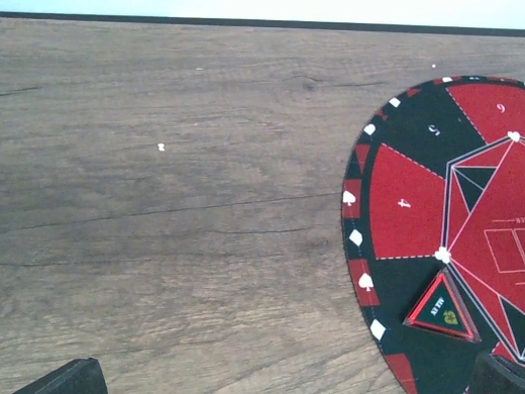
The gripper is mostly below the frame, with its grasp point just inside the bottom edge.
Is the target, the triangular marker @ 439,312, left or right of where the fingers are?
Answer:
right
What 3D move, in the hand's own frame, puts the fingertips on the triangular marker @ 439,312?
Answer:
5.3 inches right; 5.3 inches down; 8.4 inches forward
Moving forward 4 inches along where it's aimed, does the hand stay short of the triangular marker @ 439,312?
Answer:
yes
